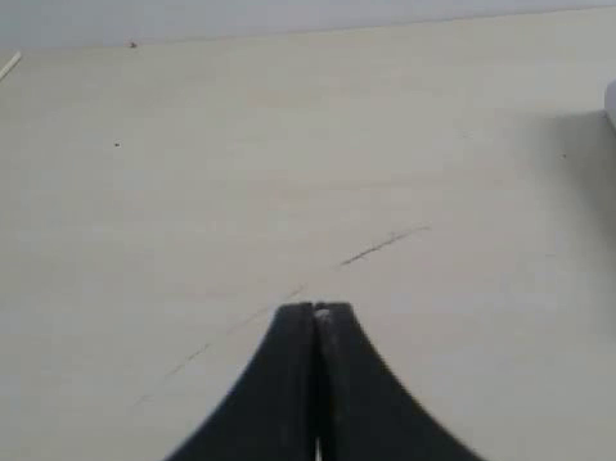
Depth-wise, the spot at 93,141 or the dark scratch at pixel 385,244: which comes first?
The dark scratch at pixel 385,244
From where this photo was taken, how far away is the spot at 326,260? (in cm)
38.9cm
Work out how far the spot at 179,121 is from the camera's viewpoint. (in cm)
54.4cm
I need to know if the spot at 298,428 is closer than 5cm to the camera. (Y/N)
N
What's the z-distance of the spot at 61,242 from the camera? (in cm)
42.9cm
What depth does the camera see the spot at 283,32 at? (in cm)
66.6cm
